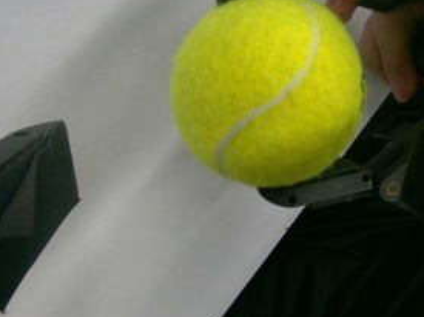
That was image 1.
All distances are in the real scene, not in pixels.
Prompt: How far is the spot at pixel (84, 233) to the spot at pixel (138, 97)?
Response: Roughly 8.3 centimeters.

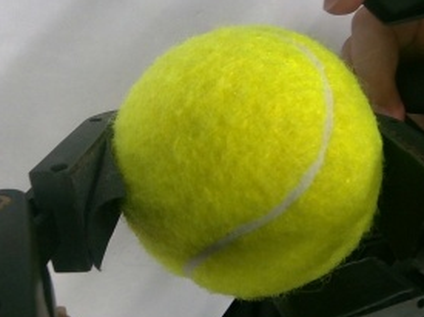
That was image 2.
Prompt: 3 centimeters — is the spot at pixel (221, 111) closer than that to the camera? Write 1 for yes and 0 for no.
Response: 0

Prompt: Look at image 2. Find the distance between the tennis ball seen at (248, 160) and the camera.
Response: Roughly 6.4 centimeters.

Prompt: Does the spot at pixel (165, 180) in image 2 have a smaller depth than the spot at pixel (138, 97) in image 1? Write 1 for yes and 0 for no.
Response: 1

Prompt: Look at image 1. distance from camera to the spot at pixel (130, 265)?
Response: Roughly 20.4 centimeters.

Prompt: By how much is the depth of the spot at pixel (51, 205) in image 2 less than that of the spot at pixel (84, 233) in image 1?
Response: 12.3 centimeters.

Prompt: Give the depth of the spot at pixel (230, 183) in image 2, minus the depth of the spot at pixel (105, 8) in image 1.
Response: -11.4 centimeters.

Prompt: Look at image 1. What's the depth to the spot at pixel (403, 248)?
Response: Roughly 29.3 centimeters.

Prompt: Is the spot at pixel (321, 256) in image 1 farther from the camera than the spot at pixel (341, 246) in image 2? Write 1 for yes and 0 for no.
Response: 1

